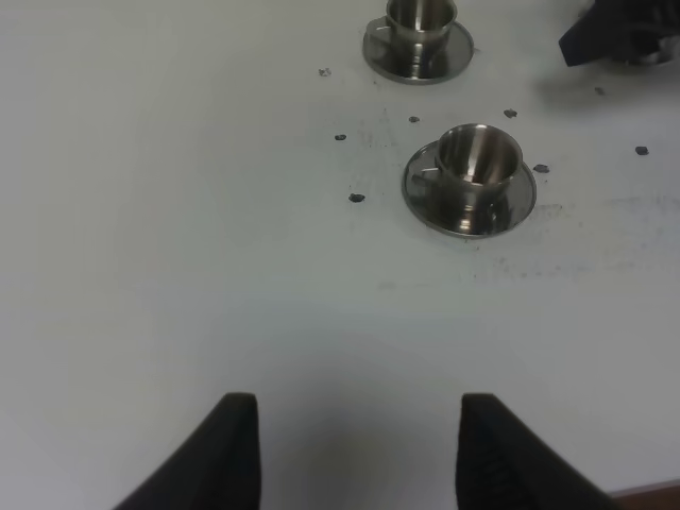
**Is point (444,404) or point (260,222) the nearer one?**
Point (444,404).

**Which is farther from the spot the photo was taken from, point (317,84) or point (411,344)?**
Point (317,84).

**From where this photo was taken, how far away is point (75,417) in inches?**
14.0 in.

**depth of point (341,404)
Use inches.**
14.4 in.

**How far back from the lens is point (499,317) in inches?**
15.8 in.

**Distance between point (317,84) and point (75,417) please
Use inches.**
12.2 in.

